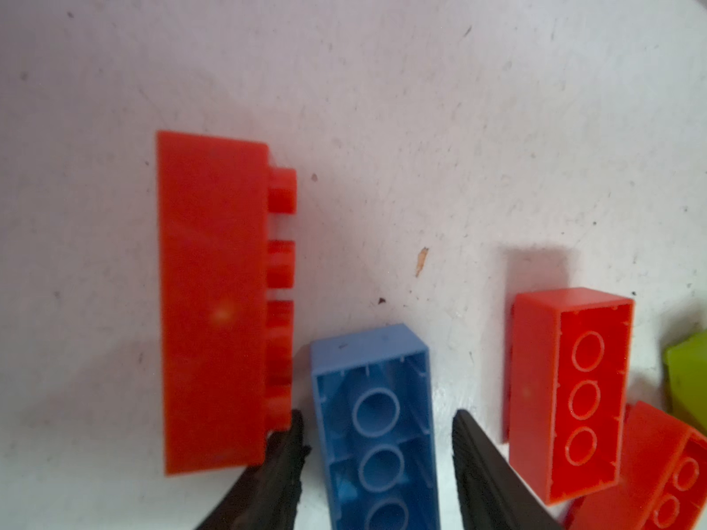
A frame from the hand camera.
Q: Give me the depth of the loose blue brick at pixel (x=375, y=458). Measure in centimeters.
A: 8.9
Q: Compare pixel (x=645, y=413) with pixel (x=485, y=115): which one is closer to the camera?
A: pixel (x=485, y=115)
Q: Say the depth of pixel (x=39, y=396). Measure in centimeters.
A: 8.7
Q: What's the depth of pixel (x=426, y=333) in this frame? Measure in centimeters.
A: 10.5
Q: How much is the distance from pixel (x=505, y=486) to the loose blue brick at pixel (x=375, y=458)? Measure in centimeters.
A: 3.8
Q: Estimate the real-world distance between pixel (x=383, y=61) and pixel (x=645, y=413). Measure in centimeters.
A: 16.9
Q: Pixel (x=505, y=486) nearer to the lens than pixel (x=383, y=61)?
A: Yes.
